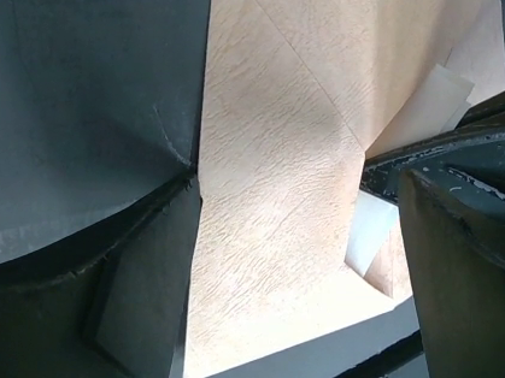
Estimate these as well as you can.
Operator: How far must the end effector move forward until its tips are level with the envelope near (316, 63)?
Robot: about 33 mm
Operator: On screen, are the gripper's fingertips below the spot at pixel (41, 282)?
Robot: no
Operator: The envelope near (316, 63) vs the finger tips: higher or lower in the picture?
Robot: higher
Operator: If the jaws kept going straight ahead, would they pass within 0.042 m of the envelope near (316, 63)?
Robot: yes
